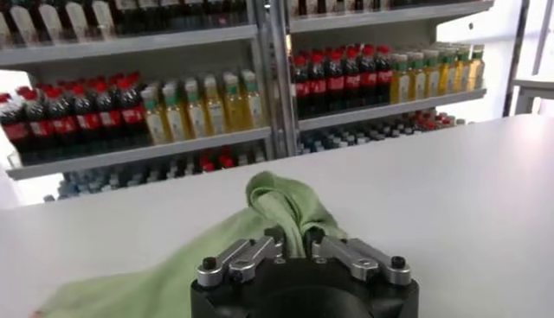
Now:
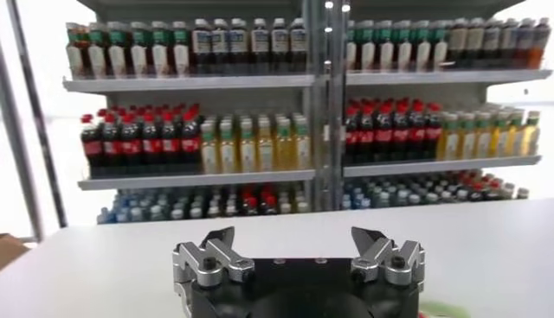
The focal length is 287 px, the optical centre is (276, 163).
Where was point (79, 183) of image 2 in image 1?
[8, 172]
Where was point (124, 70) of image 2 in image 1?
[35, 36]
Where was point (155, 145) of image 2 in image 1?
[92, 120]
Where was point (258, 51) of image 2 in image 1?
[191, 2]
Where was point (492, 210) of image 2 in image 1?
[439, 139]
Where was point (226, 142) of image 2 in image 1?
[172, 108]
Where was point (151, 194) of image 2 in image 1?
[102, 175]
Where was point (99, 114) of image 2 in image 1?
[18, 92]
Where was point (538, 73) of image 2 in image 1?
[481, 4]
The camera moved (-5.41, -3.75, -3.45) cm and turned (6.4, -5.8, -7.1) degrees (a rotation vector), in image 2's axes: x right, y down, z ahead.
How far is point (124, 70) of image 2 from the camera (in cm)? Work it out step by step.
In image 1: (35, 36)
Lens distortion: small
Corrected for the turn = (35, 36) rotated by (-6.4, 5.8, 7.1) degrees = (103, 56)
Parallax in x = 103 - 124 = -21 px
Pixels from centre = 103 - 276 = -173 px
Depth = (focal length * move right - pixels from centre * move ahead) / parallax = (287 * (-5.41) - (-173) * (-3.45)) / (-21) = (-1552.67 - 596.85) / (-21) = -2149.52 / (-21) = 102.4 cm
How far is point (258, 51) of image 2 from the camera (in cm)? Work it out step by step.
In image 1: (191, 2)
Lens distortion: small
Corrected for the turn = (191, 2) rotated by (-6.4, 5.8, 7.1) degrees = (242, 38)
Parallax in x = 242 - 258 = -16 px
Pixels from centre = 242 - 276 = -34 px
Depth = (focal length * move right - pixels from centre * move ahead) / parallax = (287 * (-5.41) - (-34) * (-3.45)) / (-16) = (-1552.67 - 117.3) / (-16) = -1669.97 / (-16) = 104.4 cm
